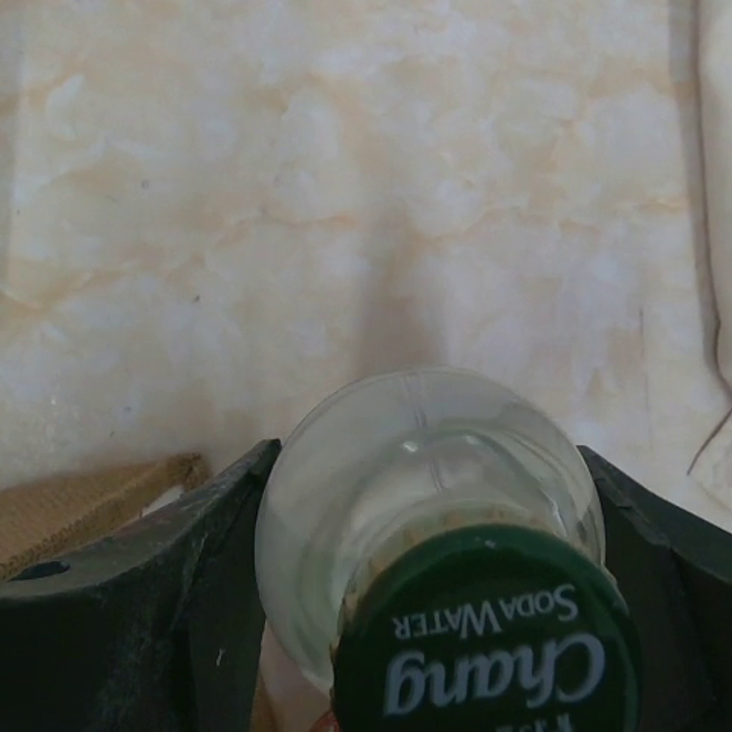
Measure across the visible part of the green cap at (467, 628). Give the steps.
Real size ~ 3.6 cm
Opposite edges: (342, 628), (633, 628)
Size in pixels = 633 - 342 = 291 px
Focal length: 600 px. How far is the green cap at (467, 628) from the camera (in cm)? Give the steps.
Depth = focal length * real size / size in pixels = 600 * 3.6 / 291 = 7.4 cm
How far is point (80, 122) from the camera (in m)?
0.24
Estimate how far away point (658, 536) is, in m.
0.09
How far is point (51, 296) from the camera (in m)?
0.24
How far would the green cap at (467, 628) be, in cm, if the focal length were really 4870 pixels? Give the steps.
Depth = focal length * real size / size in pixels = 4870 * 3.6 / 291 = 60.2 cm
